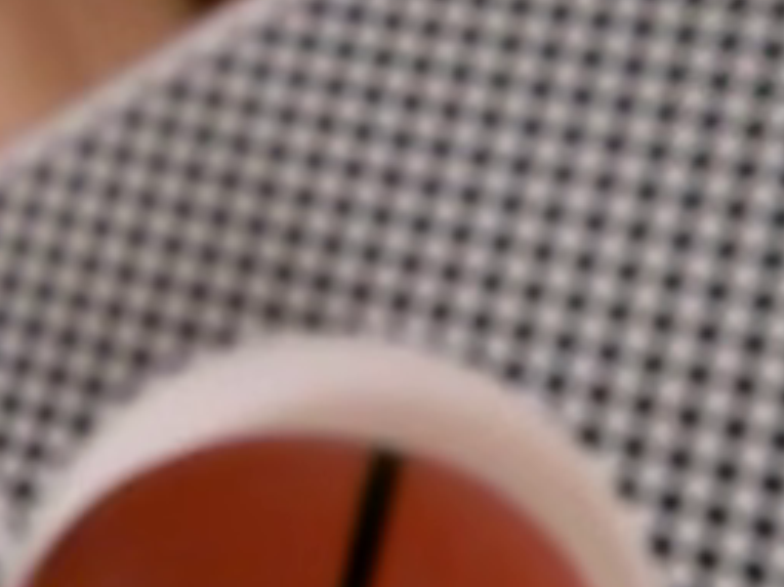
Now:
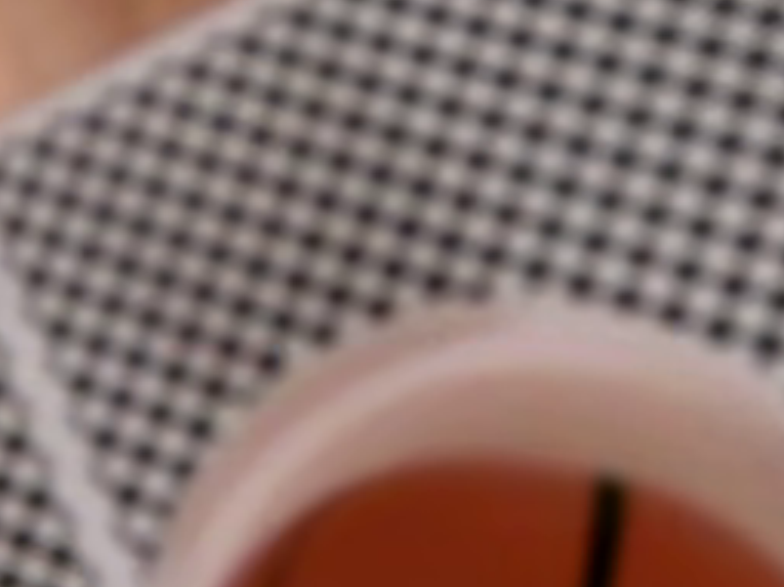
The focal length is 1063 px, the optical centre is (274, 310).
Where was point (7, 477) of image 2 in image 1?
out of view
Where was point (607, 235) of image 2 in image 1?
[461, 266]
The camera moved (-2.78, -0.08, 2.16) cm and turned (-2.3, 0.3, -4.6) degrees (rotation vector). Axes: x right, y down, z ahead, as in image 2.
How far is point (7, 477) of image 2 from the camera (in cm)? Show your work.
In image 1: out of view, so can't triangulate
Estimated depth ≈ 24.0 cm
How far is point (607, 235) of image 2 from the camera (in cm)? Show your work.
In image 1: (461, 266)
Lens distortion: small
Without the rotation = (461, 266) rotated by (2.3, -0.3, 4.6) degrees = (460, 238)
Shift in x = 460 − 607 = -147 px
Pixels from centre = 460 − 274 = 186 px
Depth = (focal length × move right − pixels from centre × move ahead) / shift = (1063 × (-2.78) − 186 × 2.16) / (-147) = (-2955.14 − 401.76) / (-147) = -3356.9 / (-147) = 22.8 cm
